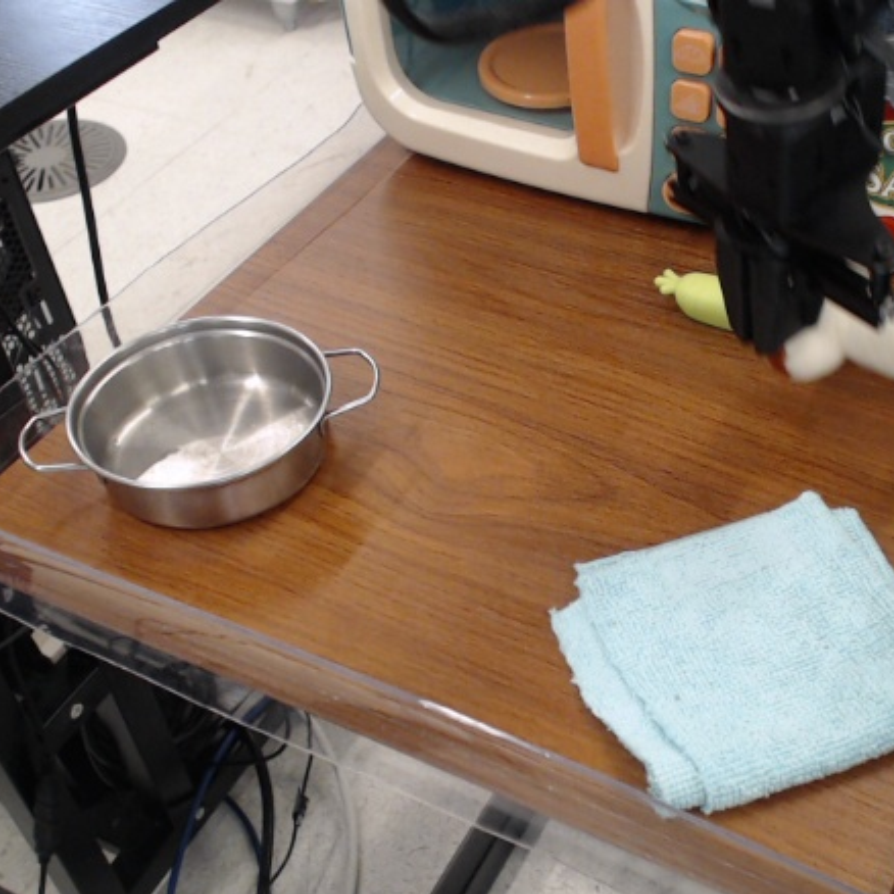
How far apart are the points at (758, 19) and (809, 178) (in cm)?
5.8
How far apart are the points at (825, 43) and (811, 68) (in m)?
0.009
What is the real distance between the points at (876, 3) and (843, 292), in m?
0.089
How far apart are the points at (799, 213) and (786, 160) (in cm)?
2.4
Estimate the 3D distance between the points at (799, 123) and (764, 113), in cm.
1.1
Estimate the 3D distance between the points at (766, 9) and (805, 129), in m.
0.042
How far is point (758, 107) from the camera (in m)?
0.365
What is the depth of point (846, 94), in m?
0.380
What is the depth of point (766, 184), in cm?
39.3
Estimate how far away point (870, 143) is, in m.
0.405
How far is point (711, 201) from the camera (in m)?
0.438
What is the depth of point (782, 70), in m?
0.359
